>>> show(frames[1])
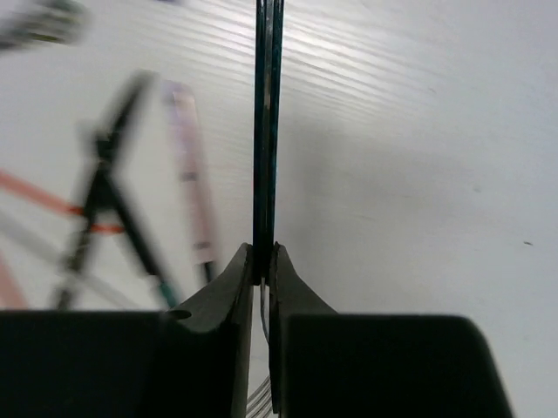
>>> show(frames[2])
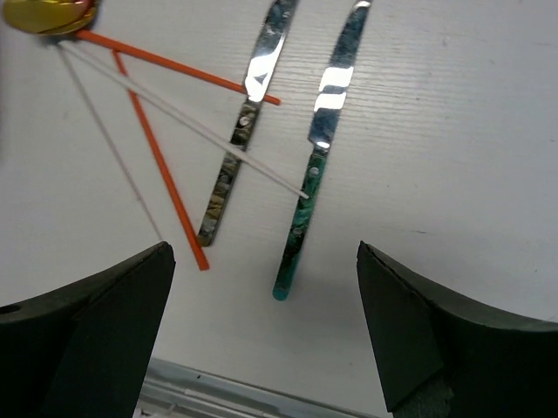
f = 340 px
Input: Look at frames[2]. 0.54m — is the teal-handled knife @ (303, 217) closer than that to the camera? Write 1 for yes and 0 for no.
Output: 1
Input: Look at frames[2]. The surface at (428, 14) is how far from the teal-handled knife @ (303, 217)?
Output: 0.159m
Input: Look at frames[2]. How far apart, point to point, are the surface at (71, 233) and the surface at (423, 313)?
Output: 0.313m
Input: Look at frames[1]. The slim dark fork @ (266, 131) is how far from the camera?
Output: 0.109m
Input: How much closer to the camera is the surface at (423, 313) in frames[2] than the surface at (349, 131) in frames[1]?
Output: 0.125m
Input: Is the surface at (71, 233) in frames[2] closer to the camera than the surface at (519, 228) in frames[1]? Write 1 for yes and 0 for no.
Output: 0
